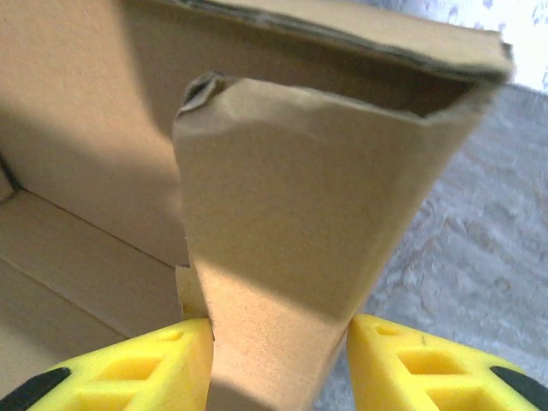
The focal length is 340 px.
> Okay, the spot at pixel (472,285) versus the spot at pixel (69,200): which one's closer to the camera?
spot at pixel (69,200)
> Okay, the spot at pixel (490,313) versus the spot at pixel (74,33): which one's closer to the camera?
spot at pixel (74,33)
> Okay, the spot at pixel (226,271) versus the spot at pixel (160,79): which one's closer to the camera?
spot at pixel (226,271)
> Give me the depth of the spot at pixel (277,210). In cm, please.
6.0
> So how far is the spot at pixel (226,271) from the spot at pixel (472,285)? In cm, please.
31.4
> Tell me how far it is between the spot at pixel (490,313) and the spot at pixel (277,210). In cm, please.
32.6
